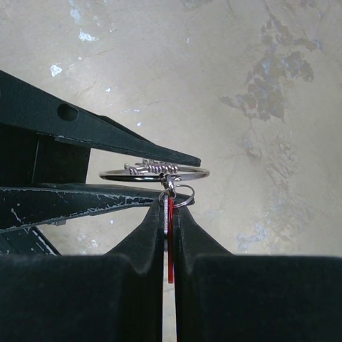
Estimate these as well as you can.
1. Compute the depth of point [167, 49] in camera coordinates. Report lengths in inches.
It's roughly 17.8 inches from the lens.
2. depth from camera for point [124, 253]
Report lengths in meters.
Looks like 0.078 meters.
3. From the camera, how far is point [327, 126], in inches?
I'd estimate 19.5 inches.
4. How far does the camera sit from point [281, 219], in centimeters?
Approximately 49.6 centimeters.
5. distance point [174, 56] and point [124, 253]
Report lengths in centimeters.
Around 43.1 centimeters, point to point.
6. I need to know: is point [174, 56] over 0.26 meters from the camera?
Yes.
